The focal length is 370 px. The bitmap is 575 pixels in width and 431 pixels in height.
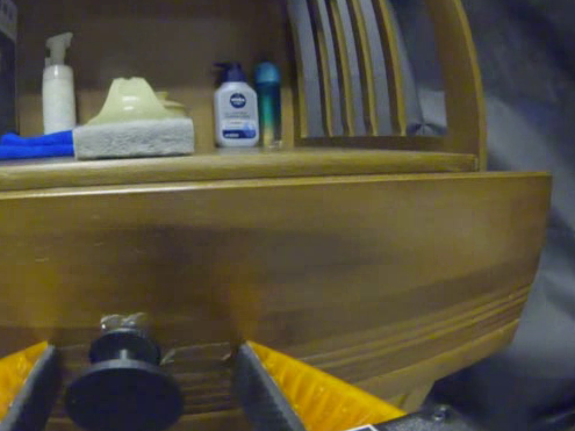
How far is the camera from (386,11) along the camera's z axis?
33.2cm

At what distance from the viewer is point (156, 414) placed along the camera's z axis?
0.102 meters

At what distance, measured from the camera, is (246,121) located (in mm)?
511

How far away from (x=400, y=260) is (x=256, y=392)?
0.309 feet

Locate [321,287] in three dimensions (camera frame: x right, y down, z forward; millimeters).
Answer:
(16, 35, 159)

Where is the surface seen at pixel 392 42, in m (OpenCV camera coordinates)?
(0.127, -0.196, 0.340)

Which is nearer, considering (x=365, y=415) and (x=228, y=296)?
(x=365, y=415)

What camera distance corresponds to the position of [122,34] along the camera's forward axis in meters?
0.446

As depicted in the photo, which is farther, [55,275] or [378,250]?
[378,250]

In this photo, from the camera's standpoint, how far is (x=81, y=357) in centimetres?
12.6

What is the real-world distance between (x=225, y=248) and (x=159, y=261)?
25 mm

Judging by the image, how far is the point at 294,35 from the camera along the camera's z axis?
519mm

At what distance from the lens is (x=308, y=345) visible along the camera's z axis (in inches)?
6.54

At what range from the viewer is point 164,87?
0.488 meters

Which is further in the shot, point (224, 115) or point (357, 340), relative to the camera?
point (224, 115)

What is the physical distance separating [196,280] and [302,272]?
44mm

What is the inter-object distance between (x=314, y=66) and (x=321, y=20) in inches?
3.30

